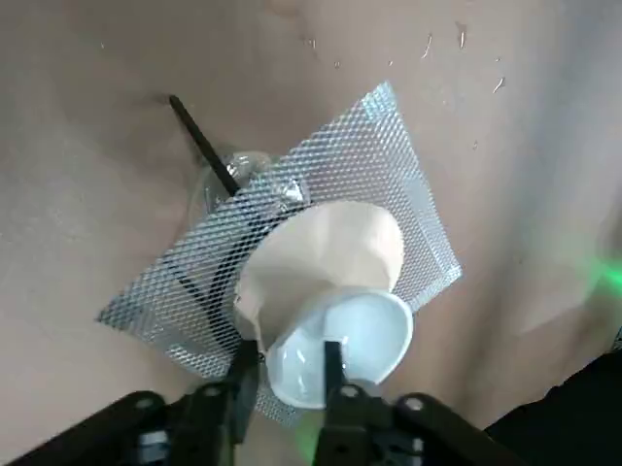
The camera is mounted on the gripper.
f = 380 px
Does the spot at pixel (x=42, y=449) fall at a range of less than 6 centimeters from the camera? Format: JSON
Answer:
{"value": false}
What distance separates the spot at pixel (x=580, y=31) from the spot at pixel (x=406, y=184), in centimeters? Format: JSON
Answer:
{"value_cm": 34.2}
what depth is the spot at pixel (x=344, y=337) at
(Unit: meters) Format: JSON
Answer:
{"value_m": 0.165}
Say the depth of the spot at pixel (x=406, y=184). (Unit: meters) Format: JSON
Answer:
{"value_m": 0.154}
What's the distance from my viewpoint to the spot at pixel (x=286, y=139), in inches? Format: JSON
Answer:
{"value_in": 10.5}
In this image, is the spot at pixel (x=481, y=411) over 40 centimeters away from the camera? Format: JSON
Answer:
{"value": true}
